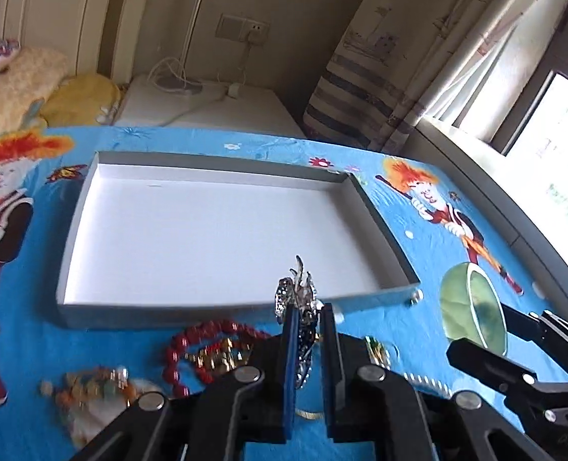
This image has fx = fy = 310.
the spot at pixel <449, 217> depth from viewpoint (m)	0.456
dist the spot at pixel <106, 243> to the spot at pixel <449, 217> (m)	0.473
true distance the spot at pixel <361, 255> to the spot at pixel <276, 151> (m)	0.195
